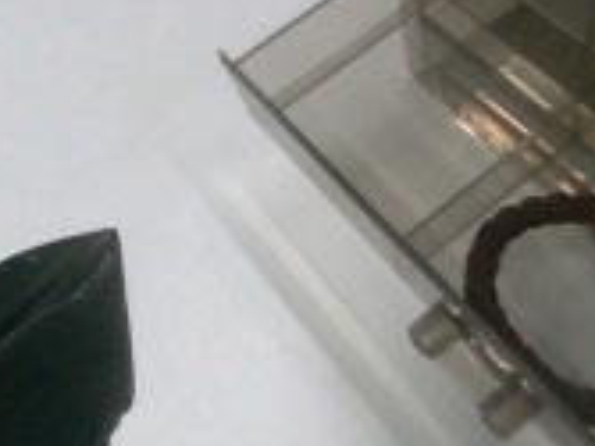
Of the spot at <254, 429> and the spot at <101, 390>, the more remote from the camera is the spot at <254, 429>.
Between the spot at <468, 69> and the spot at <393, 255>, the lens is nearest to the spot at <393, 255>.
From the camera's viewpoint, the farther of the spot at <137, 255> and the spot at <582, 294> is the spot at <137, 255>.
Seen from the camera, the spot at <240, 237> lies at a depth of 267 mm.
